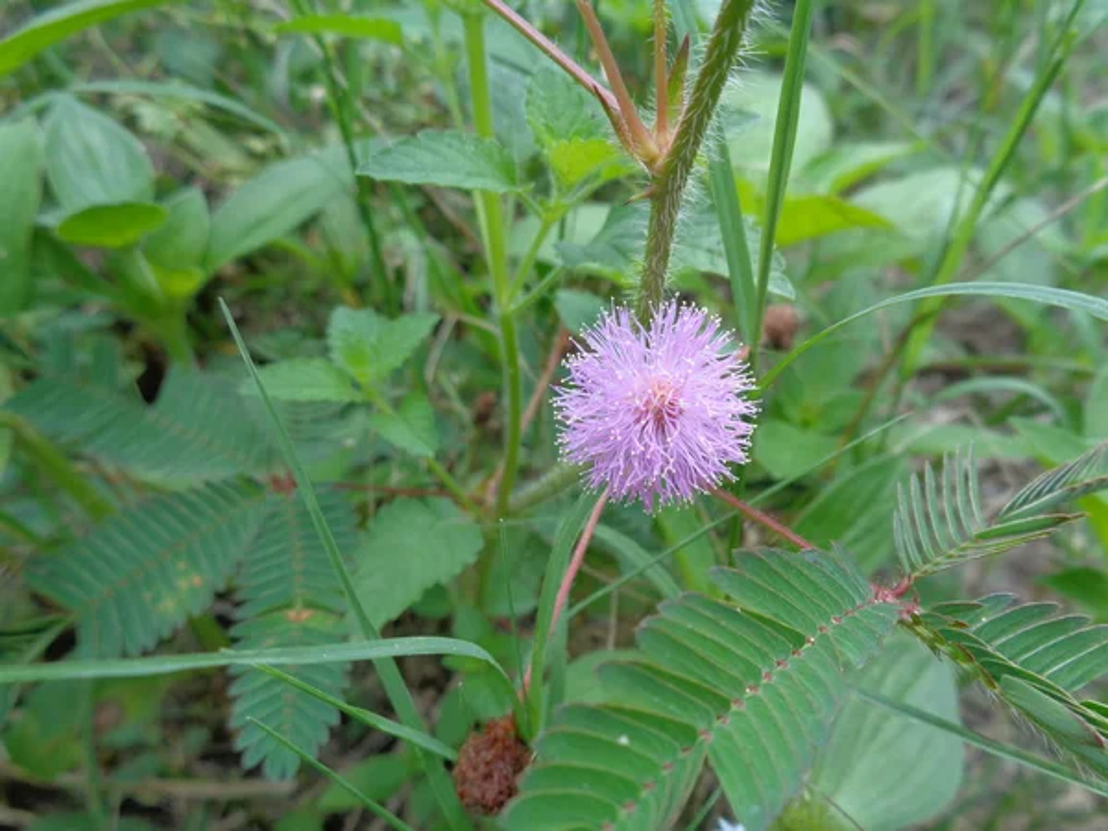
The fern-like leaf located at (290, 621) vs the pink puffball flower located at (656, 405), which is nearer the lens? pink puffball flower
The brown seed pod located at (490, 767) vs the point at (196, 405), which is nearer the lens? brown seed pod located at (490, 767)
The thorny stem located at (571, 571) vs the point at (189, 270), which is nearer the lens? thorny stem located at (571, 571)
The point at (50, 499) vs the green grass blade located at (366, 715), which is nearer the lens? green grass blade located at (366, 715)
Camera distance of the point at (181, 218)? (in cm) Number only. 21
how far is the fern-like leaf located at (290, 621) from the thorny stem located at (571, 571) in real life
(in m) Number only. 0.04
